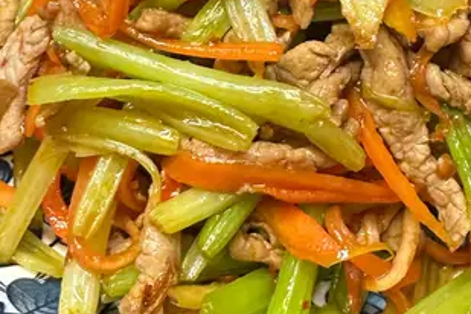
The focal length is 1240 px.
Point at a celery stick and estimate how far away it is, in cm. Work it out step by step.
Pixel: (224, 90)
Opposite edges: (57, 29), (365, 157)
Size in pixels = √((365 - 57)² + (157 - 29)²) = 334 px
Actual size ≈ 6.7 cm
Depth = focal length · actual size / size in pixels = 1240 · 6.7 / 334 = 24.9 cm
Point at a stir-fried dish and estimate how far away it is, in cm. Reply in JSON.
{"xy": [307, 40], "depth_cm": 26.3}
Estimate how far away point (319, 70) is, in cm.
25.5
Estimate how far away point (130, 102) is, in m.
0.254
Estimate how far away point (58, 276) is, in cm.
25.0
